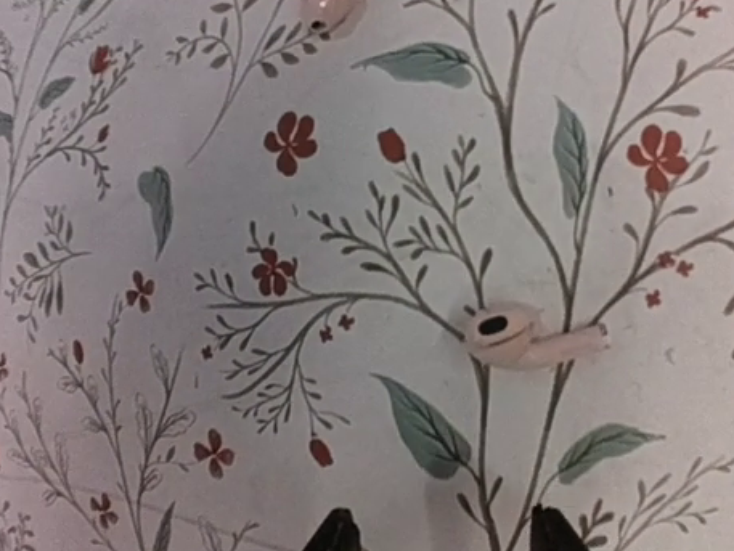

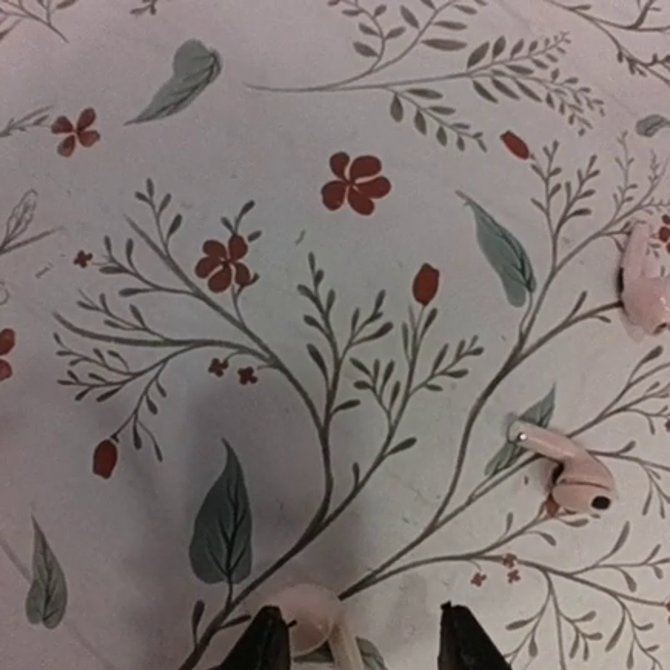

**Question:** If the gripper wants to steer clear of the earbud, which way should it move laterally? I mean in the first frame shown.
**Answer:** Left

